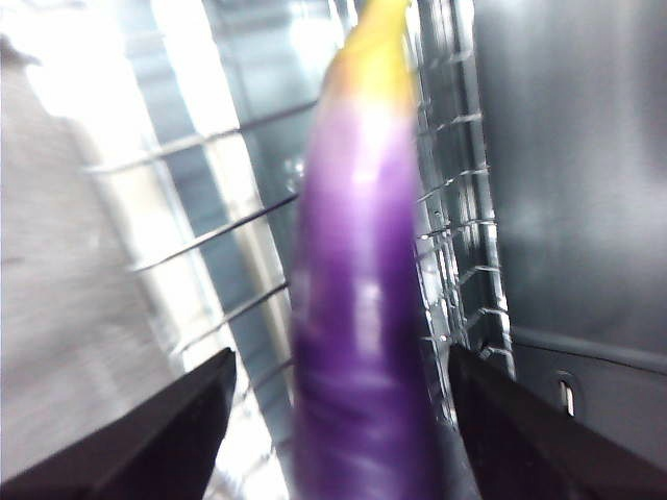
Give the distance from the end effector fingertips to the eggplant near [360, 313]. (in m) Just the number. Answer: 0.027
